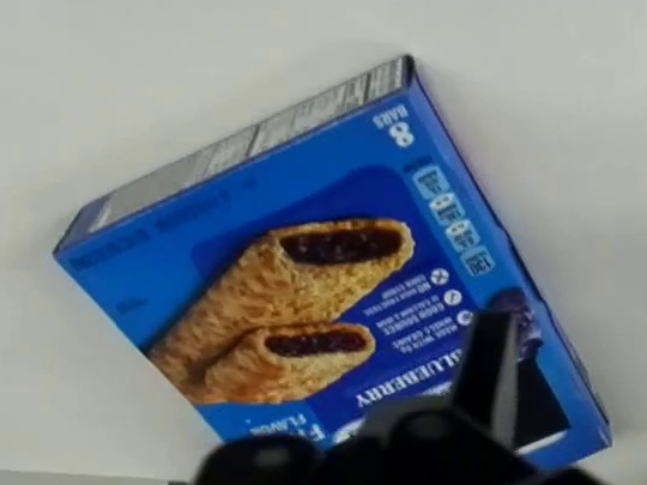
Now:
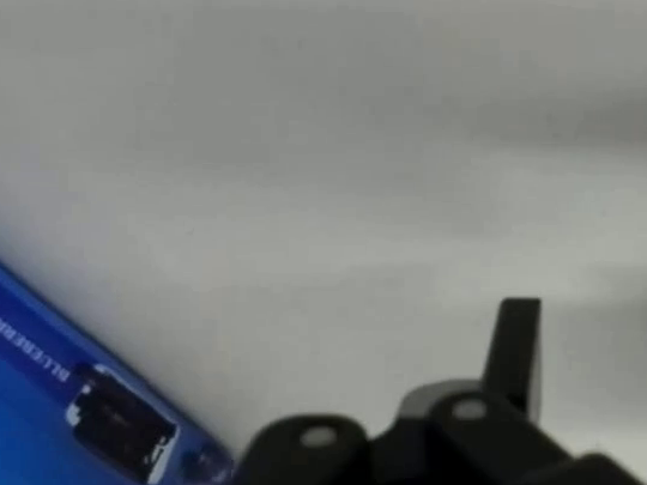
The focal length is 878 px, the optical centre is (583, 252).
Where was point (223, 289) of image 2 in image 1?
[644, 289]
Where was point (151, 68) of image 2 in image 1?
out of view
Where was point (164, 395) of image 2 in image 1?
[582, 356]
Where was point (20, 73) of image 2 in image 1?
[604, 183]
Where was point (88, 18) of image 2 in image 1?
out of view
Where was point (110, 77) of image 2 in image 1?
[643, 184]
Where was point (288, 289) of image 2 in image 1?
out of view
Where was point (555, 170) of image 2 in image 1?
out of view
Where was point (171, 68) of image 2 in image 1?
out of view
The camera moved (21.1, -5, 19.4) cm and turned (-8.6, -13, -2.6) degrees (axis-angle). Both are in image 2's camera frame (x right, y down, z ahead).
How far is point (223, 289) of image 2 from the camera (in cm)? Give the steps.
Same point in image 1: (644, 289)
Lens distortion: small
With the camera's turn undone = (644, 289) rotated by (8.6, 13, 2.6) degrees = (853, 163)
Disparity in x = 853 - 223 = 630 px
Pixels from centre = 853 - 583 = 270 px
Depth = (focal length · move right - pixels from centre · move ahead) / disparity = (878 · 21.1 - 270 · 19.4) / 630 = (18525.8 - 5238) / 630 = 13287.8 / 630 = 21.1 cm
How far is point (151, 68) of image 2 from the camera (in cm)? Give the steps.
Same point in image 1: out of view, so can't triangulate
Depth ≈ 17.4 cm
